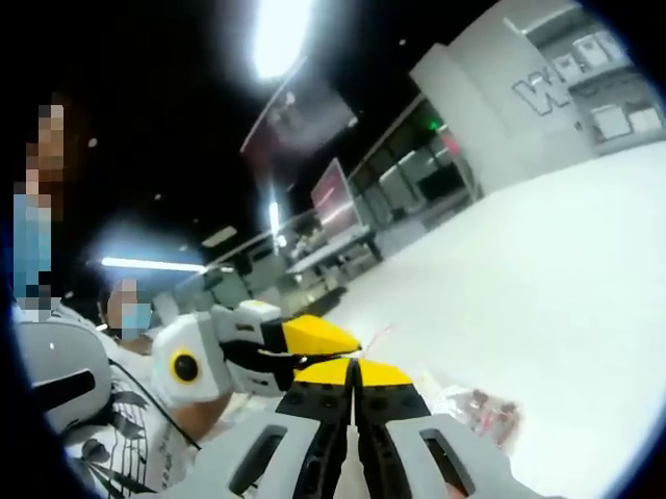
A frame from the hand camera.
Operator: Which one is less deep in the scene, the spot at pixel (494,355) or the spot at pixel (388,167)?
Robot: the spot at pixel (494,355)
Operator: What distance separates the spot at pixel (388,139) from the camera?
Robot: 4.02 m
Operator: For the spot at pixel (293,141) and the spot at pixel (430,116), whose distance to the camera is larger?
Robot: the spot at pixel (430,116)
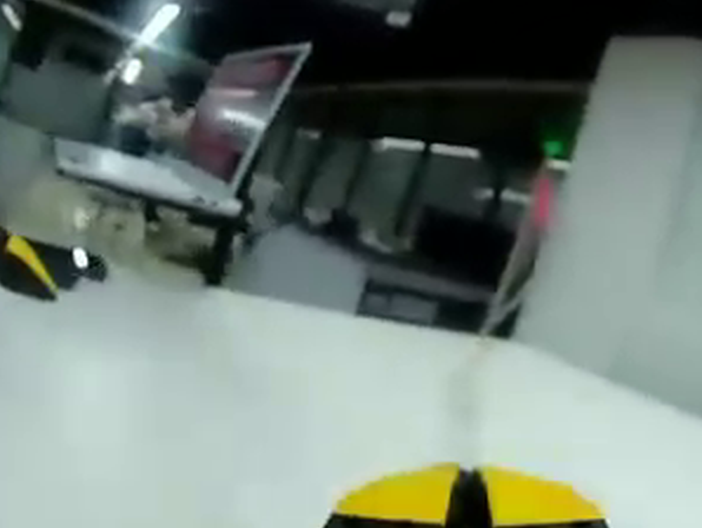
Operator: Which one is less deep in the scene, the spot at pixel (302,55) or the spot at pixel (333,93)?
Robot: the spot at pixel (302,55)
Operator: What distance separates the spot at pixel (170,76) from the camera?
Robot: 4.65 m
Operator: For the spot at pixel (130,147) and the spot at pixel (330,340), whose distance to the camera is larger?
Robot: the spot at pixel (130,147)
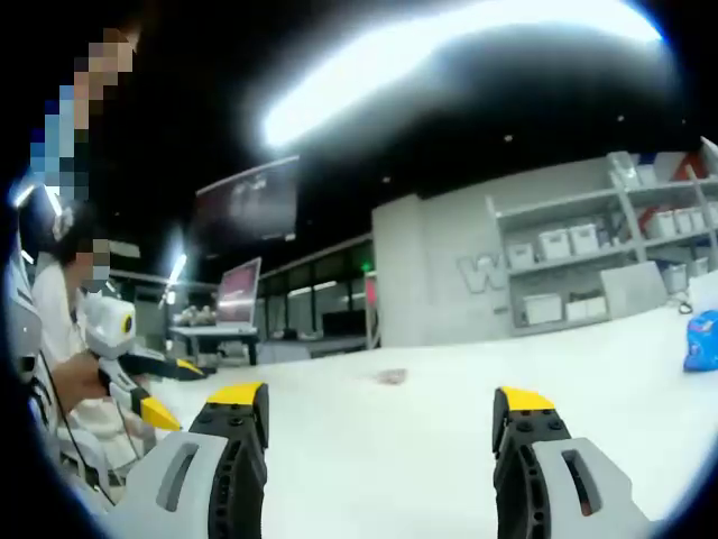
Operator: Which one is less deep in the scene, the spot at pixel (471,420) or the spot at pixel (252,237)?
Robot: the spot at pixel (471,420)
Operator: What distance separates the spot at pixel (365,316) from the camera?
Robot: 3.61 m
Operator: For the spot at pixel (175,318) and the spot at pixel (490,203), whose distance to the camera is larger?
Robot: the spot at pixel (175,318)
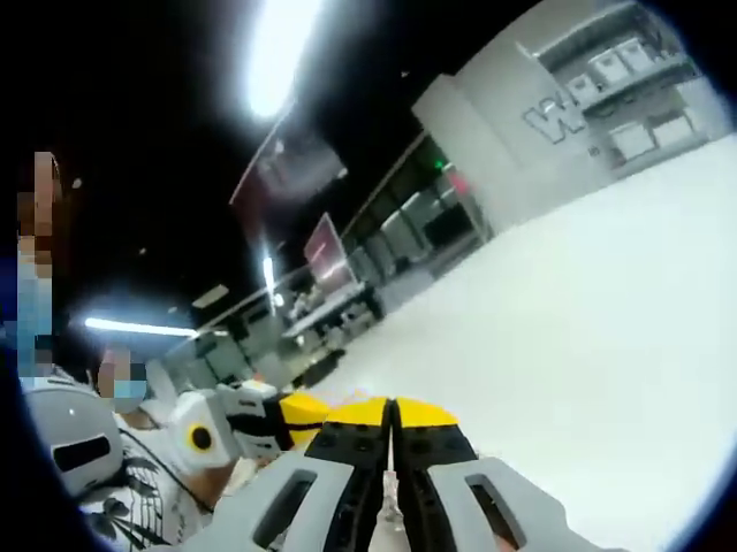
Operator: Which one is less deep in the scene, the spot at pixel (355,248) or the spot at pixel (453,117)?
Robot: the spot at pixel (453,117)
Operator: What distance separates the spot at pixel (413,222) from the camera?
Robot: 4.46 m
